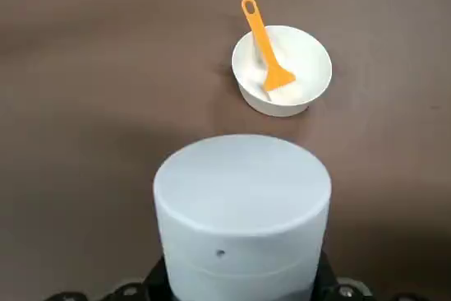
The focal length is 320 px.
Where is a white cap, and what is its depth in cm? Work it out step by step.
Pixel: (241, 200)
Edges: (157, 213), (322, 238)
Size in pixels = √((322 - 157)² + (238 - 213)²) = 167 px
Physical size ≈ 5.1 cm
Depth = focal length × physical size / size in pixels = 320 × 5.1 / 167 = 9.8 cm
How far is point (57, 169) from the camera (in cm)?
33.8
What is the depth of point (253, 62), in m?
0.397
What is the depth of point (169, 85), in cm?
39.8
